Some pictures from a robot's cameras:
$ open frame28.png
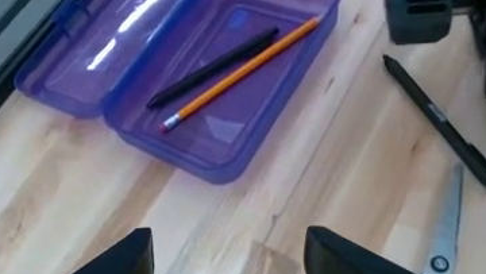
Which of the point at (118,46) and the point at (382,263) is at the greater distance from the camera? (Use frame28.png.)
The point at (118,46)
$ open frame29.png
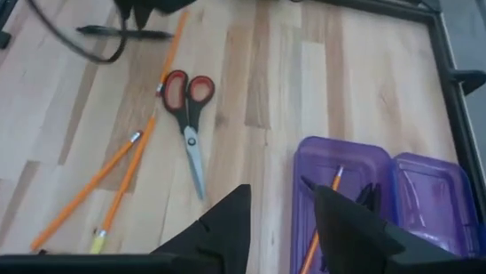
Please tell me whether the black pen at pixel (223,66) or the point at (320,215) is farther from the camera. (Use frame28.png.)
The black pen at pixel (223,66)
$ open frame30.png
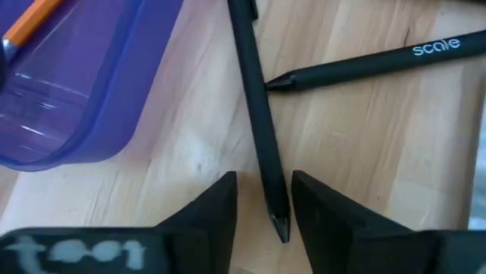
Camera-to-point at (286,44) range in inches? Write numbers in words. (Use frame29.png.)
Twenty inches
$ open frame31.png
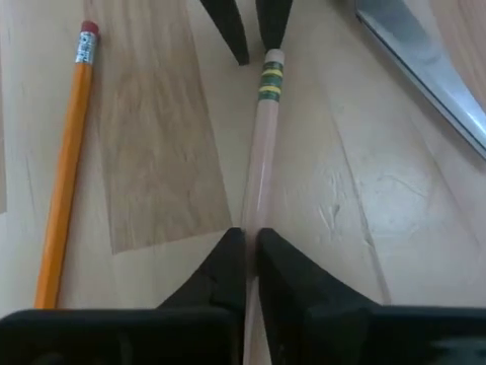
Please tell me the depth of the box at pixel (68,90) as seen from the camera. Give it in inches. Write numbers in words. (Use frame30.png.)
Five inches
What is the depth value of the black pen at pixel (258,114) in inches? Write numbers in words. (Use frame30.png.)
Four inches
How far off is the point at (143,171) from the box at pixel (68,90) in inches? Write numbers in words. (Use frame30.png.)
Two inches
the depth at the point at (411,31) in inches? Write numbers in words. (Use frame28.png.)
Eleven inches
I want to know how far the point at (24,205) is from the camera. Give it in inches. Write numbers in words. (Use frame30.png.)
Five inches
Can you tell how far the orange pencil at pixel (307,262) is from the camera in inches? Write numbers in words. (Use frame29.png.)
Fourteen inches
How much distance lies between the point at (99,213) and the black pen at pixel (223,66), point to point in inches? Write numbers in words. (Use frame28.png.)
Seven inches
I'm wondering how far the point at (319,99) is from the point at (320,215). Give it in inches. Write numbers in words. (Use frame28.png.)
Four inches
